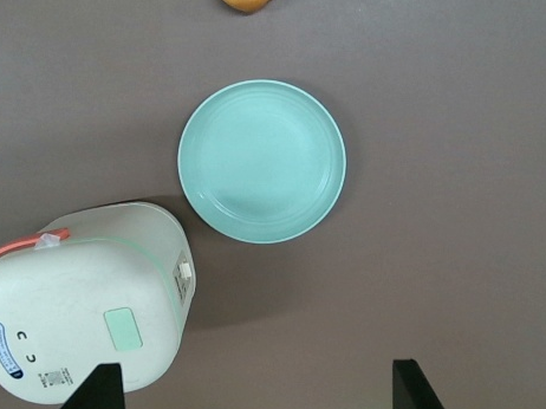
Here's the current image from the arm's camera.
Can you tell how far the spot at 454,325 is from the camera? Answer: approx. 64 centimeters
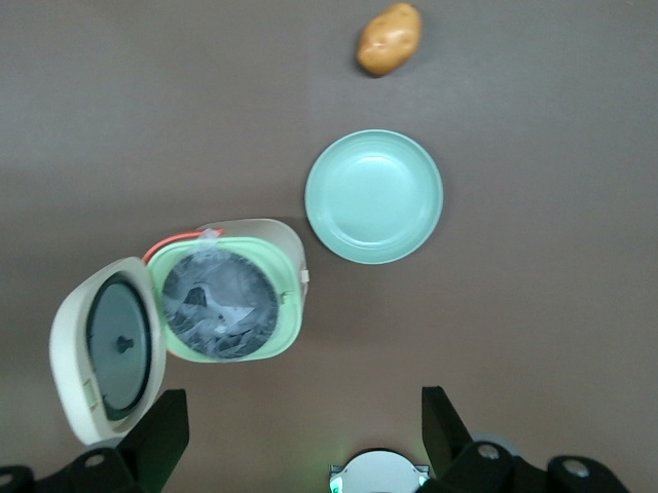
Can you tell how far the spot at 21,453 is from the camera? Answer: approx. 77 centimeters
